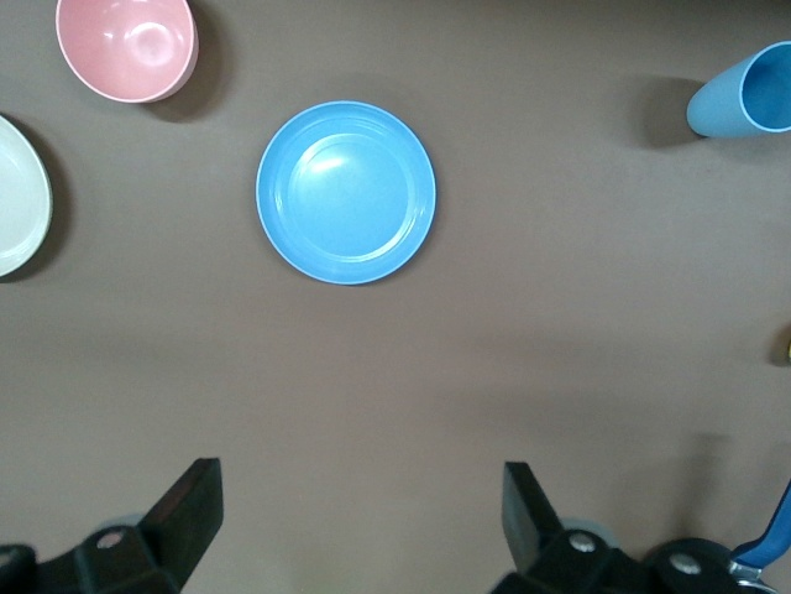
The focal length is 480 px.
> For the pink bowl at pixel column 130, row 48 to end up at the blue plate at pixel column 344, row 188, does it shift right or left?
(1) right
(2) left
1
> is a 10 centimeters opening between the fingers too small for the blue plate at pixel column 344, row 188?
(1) No
(2) Yes
2
> If the blue plate at pixel column 344, row 188 were slid to the pink bowl at pixel column 130, row 48, which way would it move in the image, down or up?
(1) down
(2) up
2
